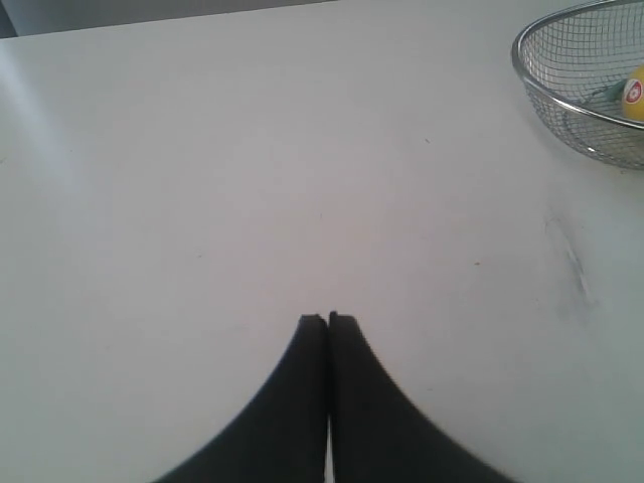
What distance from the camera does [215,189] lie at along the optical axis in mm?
378

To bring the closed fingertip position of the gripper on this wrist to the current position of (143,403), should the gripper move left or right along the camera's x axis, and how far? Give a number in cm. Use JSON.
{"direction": "left", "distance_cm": 9.0}

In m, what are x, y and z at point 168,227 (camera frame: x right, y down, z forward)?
(-0.106, 0.006, 0.348)

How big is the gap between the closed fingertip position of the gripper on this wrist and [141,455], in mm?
157

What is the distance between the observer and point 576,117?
0.317 meters

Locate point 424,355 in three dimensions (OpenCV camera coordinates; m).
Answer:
(0.054, 0.071, 0.258)

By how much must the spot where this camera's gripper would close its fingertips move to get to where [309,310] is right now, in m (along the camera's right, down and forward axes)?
(-0.008, 0.021, 0.165)

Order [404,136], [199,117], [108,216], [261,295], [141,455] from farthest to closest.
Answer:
[199,117] > [404,136] > [108,216] > [261,295] > [141,455]

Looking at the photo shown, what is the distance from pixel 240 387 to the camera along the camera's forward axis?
9.88 inches

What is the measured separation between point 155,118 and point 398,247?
27.9 cm

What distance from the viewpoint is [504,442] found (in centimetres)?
22.3

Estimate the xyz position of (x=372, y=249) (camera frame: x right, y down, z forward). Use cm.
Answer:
(3.4, 1.9, 31.9)

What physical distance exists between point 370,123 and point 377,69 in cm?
10.6

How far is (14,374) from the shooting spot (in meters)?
0.266

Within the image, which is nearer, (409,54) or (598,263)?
(598,263)

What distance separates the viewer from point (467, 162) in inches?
15.11

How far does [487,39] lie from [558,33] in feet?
0.450

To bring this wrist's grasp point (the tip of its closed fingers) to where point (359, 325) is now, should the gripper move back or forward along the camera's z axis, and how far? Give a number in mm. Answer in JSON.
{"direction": "forward", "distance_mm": 155}

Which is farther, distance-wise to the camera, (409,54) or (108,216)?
(409,54)

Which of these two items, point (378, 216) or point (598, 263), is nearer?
point (598, 263)

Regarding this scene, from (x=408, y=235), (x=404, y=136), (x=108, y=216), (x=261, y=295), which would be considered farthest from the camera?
(x=404, y=136)

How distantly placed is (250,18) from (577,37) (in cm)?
40.2

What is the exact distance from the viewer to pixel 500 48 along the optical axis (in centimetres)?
53.1

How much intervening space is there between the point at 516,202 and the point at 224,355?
220 mm

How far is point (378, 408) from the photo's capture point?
0.254 ft

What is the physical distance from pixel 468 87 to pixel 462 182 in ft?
0.496

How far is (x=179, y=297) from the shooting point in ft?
0.981
